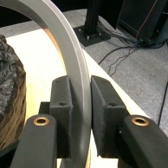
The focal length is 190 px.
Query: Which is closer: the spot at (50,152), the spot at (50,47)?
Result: It looks like the spot at (50,152) is nearer.
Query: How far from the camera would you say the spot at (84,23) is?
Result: It's about 1.97 meters away.
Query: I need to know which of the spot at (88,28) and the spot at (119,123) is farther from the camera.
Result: I'd go with the spot at (88,28).
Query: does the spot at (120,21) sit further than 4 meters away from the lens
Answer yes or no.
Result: No.
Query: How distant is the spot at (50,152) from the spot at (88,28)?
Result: My estimate is 1.81 meters.
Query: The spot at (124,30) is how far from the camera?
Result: That's 1.82 meters.
